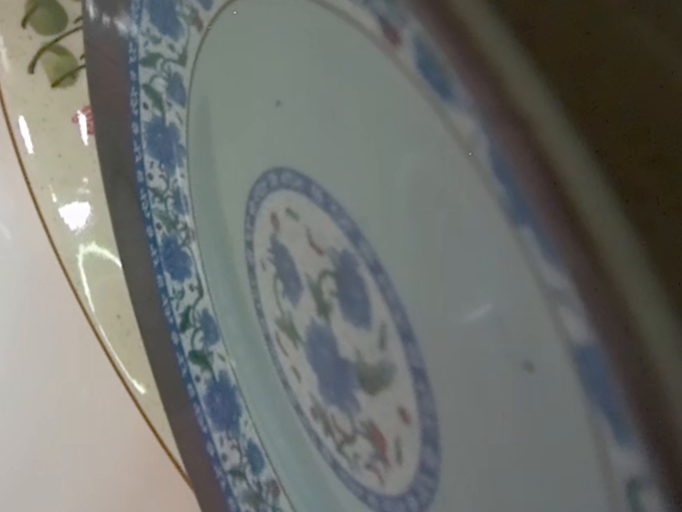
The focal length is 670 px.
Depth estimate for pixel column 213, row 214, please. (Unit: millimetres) 127 mm
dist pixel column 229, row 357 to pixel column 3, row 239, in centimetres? 7.4 cm
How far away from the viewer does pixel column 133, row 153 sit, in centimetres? 13.8 cm
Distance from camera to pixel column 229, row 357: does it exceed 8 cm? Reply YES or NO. YES
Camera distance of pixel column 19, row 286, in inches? 7.0 in
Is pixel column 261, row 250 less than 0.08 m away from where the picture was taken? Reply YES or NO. NO
